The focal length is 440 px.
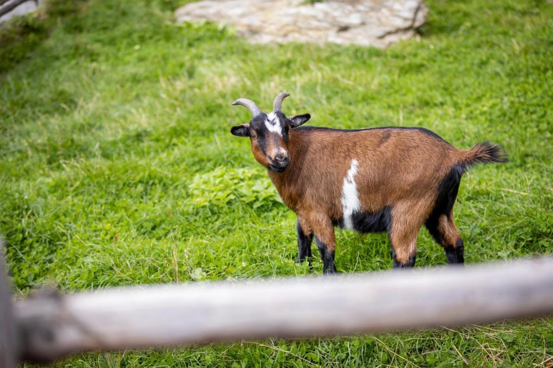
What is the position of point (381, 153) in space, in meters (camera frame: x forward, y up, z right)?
(3.35, 0.23, 0.80)

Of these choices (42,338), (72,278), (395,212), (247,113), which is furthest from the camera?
(247,113)

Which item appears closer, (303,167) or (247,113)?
(303,167)

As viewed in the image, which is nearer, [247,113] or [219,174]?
[219,174]

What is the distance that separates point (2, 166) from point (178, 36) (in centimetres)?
432

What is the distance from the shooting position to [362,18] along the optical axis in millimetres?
8078

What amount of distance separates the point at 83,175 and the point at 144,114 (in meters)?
1.61

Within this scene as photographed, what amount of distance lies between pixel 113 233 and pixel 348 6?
630cm

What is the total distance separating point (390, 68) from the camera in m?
6.94

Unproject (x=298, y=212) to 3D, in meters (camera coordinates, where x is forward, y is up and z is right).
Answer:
(3.62, -0.24, 0.18)

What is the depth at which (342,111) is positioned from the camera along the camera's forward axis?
236 inches

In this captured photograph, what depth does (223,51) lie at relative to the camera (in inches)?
313

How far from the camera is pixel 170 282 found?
12.0 ft

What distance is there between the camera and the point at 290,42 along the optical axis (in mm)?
8016

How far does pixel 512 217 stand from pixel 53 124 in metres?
6.07

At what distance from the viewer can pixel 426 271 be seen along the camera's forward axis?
3.44 meters

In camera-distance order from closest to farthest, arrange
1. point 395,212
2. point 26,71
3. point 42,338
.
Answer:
point 42,338 → point 395,212 → point 26,71

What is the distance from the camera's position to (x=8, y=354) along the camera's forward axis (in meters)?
1.21

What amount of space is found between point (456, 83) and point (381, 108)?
1.28 m

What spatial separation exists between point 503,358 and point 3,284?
114 inches

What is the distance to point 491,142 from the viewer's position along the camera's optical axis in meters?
5.08

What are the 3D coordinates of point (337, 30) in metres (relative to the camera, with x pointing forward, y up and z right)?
(8.05, 2.83, 1.12)

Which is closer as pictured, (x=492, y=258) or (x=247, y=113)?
(x=492, y=258)
